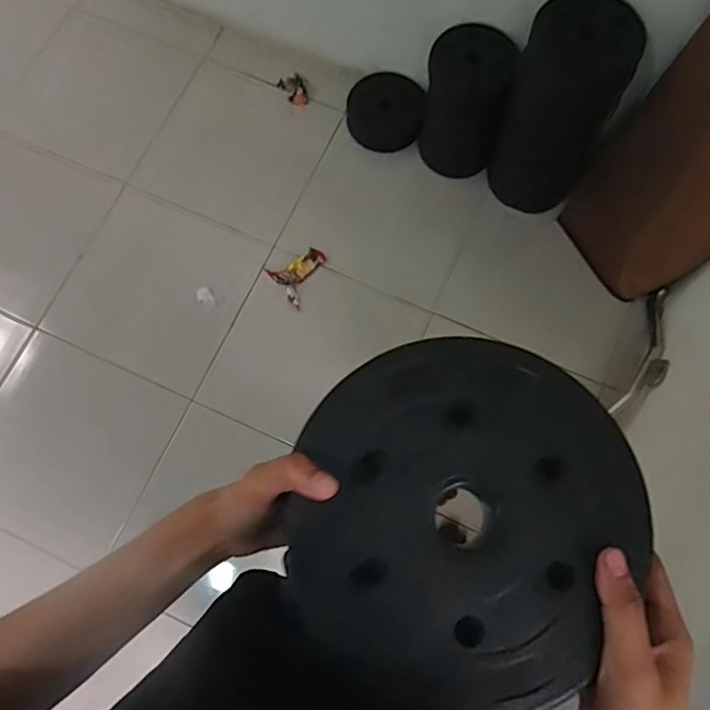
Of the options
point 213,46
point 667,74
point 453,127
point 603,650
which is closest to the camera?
point 603,650

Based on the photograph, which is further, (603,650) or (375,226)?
(375,226)

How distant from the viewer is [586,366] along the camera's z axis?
1.273 m

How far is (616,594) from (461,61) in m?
1.253

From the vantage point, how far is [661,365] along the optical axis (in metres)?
1.169

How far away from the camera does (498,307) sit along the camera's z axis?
136.1 cm

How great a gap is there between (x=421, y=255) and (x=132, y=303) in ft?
2.310

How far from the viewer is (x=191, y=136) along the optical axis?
4.862ft

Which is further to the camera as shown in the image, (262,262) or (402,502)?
(262,262)

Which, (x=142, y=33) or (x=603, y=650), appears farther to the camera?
(x=142, y=33)

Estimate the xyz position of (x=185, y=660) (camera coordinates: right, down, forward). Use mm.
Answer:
(-100, 180, 346)

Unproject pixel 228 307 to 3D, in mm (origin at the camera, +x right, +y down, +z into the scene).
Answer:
(-291, -108, 1358)

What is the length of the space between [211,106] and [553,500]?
1.474 meters

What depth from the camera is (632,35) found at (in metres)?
1.050

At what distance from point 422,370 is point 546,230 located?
1181 mm

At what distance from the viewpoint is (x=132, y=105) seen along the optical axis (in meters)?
1.513

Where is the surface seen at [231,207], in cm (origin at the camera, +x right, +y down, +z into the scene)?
(-30.1, -35.9, 143.5)

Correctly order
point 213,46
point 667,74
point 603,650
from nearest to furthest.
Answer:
1. point 603,650
2. point 667,74
3. point 213,46

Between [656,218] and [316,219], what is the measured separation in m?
0.725

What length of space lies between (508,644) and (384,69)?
1.406 meters

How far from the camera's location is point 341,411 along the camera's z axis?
296 millimetres

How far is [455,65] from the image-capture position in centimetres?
128.2

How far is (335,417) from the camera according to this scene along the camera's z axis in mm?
295
